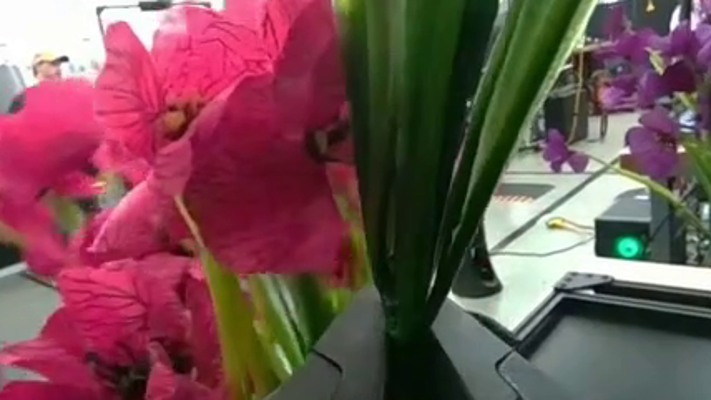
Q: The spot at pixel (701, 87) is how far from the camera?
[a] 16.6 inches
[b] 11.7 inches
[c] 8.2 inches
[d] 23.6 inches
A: [b]
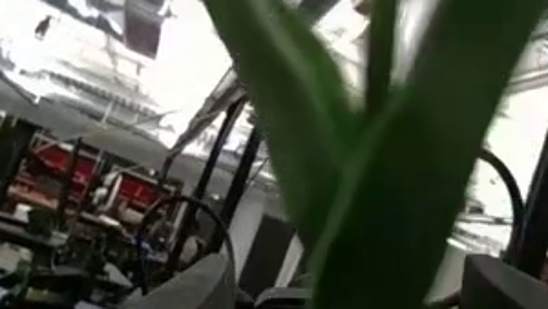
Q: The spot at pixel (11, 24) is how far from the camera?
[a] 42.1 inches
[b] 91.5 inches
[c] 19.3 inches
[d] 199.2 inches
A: [d]
